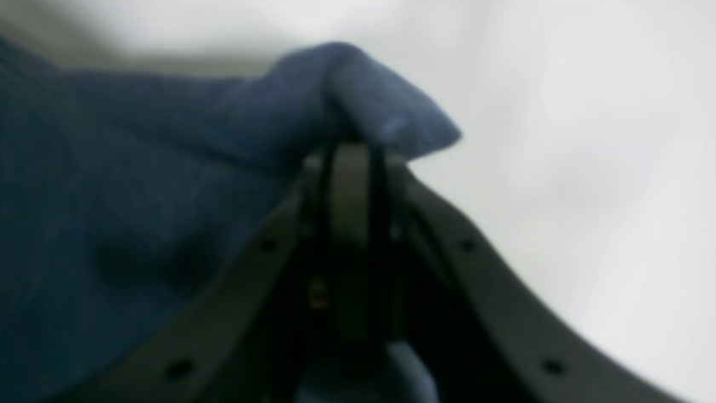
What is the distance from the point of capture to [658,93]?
21.6 centimetres

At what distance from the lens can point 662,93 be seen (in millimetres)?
216

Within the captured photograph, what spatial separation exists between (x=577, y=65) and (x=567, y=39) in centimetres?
1.3

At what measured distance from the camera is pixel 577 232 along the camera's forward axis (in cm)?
20.8

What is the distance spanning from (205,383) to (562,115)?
20.2 centimetres

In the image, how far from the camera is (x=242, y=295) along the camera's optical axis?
7.3 centimetres

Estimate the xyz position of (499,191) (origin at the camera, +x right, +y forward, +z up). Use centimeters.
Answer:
(6.4, 20.7, 0.4)

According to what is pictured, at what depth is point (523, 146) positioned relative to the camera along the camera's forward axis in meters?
0.210

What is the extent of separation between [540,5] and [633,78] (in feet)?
0.182

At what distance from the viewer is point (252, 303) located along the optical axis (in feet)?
0.231

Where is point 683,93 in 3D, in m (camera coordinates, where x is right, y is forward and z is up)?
(0.155, 0.217, 0.051)

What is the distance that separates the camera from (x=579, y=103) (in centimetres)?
21.3

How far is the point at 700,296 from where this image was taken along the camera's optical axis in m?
0.207

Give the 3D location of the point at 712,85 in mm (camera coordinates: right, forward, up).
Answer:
(170, 218, 56)

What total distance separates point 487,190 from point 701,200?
0.103 meters

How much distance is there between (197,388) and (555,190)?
192 mm

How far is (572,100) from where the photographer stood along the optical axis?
21.3 centimetres
